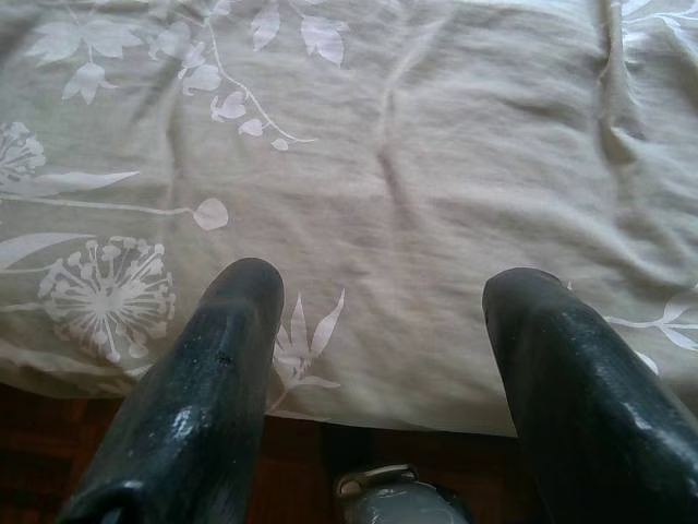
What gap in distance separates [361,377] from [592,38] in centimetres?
27.7

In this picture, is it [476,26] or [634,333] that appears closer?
[634,333]

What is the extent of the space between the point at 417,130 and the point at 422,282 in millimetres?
101

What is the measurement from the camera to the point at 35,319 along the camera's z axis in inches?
10.67

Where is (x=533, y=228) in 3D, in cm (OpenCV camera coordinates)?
(11.4, -1.9, 26.9)

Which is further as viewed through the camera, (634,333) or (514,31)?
(514,31)

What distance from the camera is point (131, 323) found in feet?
0.89

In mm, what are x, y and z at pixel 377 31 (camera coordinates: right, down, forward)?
(21, -160, 304)

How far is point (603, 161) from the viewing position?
0.917 ft

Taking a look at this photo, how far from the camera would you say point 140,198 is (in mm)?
278

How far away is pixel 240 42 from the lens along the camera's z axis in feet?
0.99

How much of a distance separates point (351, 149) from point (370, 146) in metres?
0.01

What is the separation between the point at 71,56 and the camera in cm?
29.9

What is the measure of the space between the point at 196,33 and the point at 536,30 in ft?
0.77

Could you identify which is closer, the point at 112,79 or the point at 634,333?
the point at 634,333

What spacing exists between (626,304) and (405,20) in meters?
0.24

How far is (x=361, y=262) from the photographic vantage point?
0.27 m

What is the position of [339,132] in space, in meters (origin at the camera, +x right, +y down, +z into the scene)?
(-0.006, -0.083, 0.287)

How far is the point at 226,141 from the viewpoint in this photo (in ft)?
0.93

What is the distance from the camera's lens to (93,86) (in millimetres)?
294

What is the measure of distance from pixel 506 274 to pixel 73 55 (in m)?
0.33
